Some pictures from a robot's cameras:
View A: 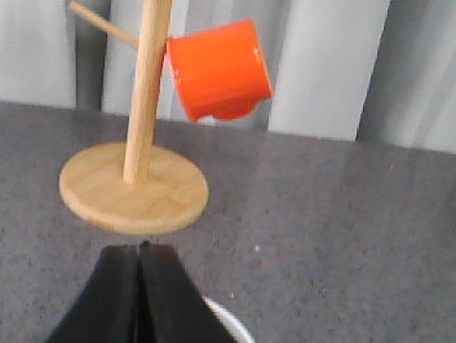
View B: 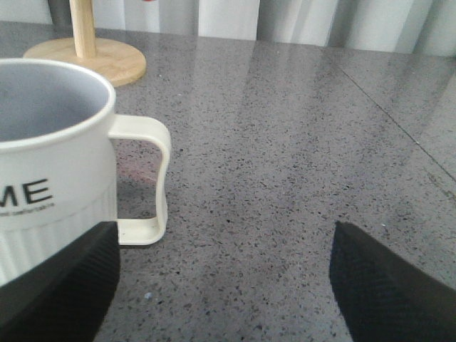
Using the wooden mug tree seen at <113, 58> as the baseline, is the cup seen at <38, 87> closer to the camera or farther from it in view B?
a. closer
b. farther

a. closer

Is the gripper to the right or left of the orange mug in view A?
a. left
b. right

a. left

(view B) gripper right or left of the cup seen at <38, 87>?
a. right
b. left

a. right

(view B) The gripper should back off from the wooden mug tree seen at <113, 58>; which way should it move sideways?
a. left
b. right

b. right

